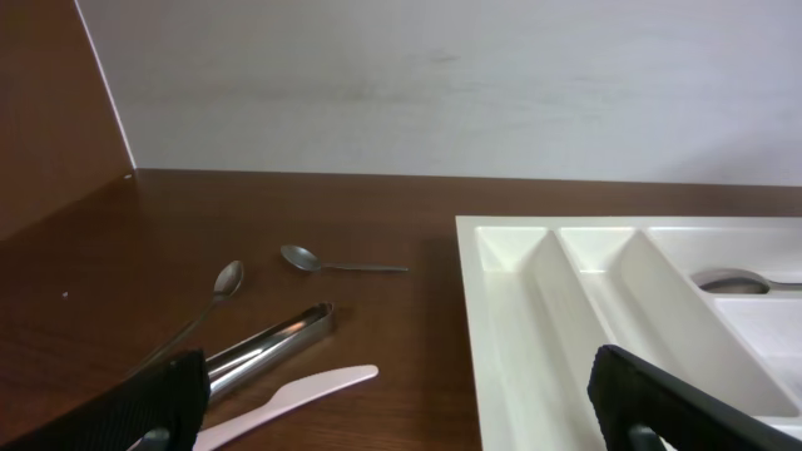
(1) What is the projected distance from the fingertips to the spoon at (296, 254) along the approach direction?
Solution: 29.5 centimeters.
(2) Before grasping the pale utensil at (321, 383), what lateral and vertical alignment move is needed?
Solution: Left: 5.8 centimeters, down: 16.1 centimeters.
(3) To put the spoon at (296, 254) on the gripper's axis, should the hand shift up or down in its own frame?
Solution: Down.
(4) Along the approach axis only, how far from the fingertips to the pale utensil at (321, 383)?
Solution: 14.4 centimeters.
